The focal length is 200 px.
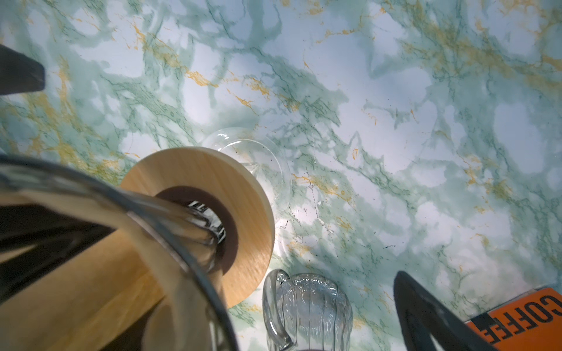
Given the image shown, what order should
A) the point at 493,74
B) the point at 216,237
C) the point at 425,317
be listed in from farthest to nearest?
the point at 493,74 > the point at 216,237 > the point at 425,317

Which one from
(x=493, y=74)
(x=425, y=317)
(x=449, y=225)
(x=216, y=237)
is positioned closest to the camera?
(x=425, y=317)

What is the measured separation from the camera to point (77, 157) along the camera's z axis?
0.245 m

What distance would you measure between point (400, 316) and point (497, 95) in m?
0.243

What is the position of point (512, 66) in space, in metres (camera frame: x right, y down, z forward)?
(0.220, -0.100, 0.200)

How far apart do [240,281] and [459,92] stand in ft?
0.869

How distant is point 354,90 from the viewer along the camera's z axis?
213 millimetres

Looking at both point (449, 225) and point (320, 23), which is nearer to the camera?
point (320, 23)

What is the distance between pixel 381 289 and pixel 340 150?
0.586 ft

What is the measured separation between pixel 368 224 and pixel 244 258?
16.9 cm

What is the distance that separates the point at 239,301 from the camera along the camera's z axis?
0.125 meters

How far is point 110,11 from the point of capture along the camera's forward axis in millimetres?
213

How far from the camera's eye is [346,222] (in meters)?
0.240

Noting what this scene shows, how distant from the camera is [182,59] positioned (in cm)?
21.7

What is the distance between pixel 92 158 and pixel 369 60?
0.347 metres

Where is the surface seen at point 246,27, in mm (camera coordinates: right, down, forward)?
(-54, -143, 208)

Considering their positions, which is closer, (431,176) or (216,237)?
(216,237)

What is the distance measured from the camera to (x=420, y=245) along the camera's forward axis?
0.787 ft

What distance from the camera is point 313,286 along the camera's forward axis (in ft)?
0.752

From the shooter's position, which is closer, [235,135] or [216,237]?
[216,237]

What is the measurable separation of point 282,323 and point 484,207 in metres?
0.253

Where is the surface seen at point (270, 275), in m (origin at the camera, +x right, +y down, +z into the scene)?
(-0.028, 0.106, 0.209)

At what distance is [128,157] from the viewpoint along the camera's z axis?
24.2cm
